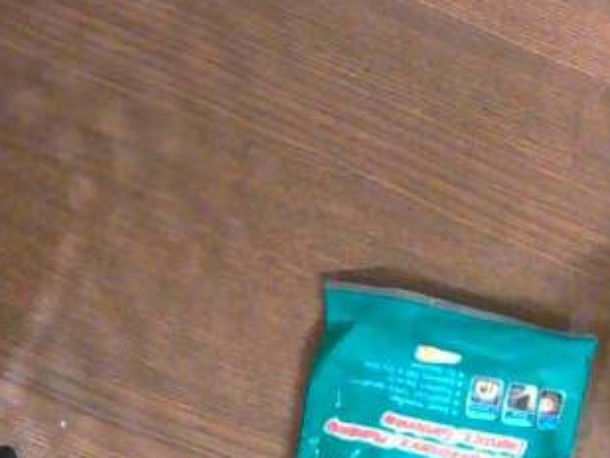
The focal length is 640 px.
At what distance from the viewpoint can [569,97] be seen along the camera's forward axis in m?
0.348

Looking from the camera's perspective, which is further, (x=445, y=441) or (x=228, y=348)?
(x=228, y=348)

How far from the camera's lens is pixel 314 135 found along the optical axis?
1.140 feet

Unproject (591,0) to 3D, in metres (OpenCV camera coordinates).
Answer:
(0.162, -0.129, 0.355)

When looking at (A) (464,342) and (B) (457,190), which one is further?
(B) (457,190)

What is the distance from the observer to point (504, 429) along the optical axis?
0.300m

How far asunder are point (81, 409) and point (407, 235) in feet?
0.625

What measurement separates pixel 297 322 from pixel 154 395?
8.2 cm

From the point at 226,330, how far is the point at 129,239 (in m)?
0.070

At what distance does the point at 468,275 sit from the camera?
336mm

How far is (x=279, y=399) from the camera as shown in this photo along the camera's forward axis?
12.99 inches

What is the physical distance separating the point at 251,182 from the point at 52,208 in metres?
0.105

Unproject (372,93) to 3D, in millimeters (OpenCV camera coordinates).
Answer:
(37, -73, 350)

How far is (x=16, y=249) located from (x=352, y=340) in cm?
18.0

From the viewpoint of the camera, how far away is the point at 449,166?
0.344 metres

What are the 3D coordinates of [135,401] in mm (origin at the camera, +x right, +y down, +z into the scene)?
(-86, 89, 331)

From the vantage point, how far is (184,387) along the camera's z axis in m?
0.332

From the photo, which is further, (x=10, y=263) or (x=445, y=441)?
(x=10, y=263)

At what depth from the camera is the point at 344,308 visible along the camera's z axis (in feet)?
1.061

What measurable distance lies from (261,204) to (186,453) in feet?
0.439

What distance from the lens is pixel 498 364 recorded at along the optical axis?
0.305 meters
